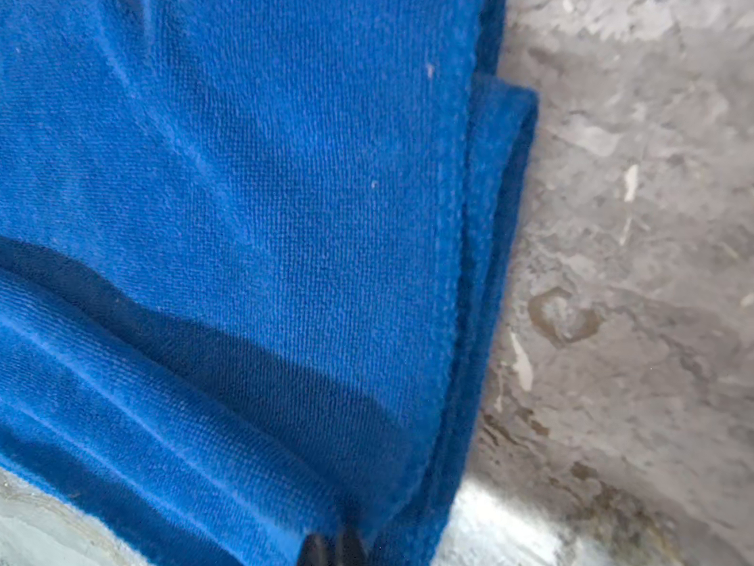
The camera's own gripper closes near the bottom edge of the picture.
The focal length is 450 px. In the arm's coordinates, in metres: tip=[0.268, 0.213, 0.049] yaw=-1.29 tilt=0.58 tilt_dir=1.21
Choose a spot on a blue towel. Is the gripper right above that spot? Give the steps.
Blue towel: at (190, 177)
Where the gripper would land: (365, 500)
Offset right in the picture ≈ -0.053 m
Offset up in the picture ≈ 0.077 m
Picture right, in the arm's axes = (cos(yaw), sin(yaw)) = (cos(-1.29), sin(-1.29)) = (0.277, -0.961)
Picture up, in the arm's axes = (-sin(yaw), cos(yaw)) = (0.961, 0.277)
Move = offset right * picture right + offset up * picture up = -0.053 * (0.277, -0.961) + 0.077 * (0.961, 0.277) = (0.059, 0.072) m
New position = tip + move = (0.268, 0.213) + (0.059, 0.072) = (0.327, 0.285) m
Distance to move = sqrt(0.059^2 + 0.072^2) = 0.093 m
Lined up (within 0.02 m)? 0.093 >= 0.02, so no
